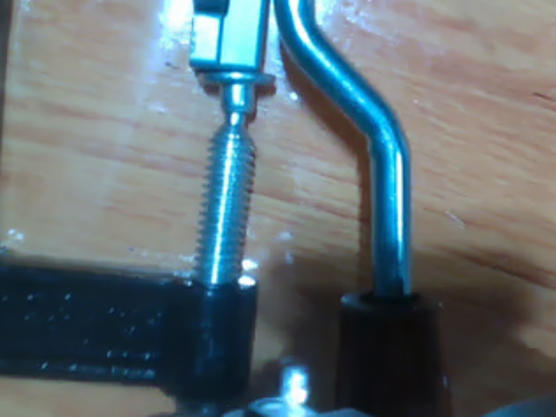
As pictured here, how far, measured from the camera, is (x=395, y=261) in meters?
0.22

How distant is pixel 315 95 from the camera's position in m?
0.27

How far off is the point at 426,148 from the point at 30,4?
14.3cm

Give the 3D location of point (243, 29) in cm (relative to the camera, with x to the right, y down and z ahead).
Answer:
(-1.0, -5.5, 24.1)

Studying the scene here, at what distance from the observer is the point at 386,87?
272mm

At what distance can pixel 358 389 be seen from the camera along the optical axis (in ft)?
0.68

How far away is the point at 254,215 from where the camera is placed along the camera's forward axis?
275mm

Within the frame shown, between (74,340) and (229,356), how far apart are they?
5.2 cm

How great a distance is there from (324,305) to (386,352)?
7.3cm

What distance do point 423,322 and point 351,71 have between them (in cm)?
7.2

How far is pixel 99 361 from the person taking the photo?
26.4 cm

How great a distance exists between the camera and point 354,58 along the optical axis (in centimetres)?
27.1

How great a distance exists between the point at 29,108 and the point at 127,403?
0.11 meters

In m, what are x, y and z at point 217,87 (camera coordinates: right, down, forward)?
(-0.021, -0.042, 0.271)

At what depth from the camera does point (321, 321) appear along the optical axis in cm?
27.8

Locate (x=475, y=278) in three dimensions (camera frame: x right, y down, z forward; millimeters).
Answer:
(69, 25, 277)

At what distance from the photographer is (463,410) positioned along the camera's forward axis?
0.922 ft

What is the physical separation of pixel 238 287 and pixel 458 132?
0.303ft
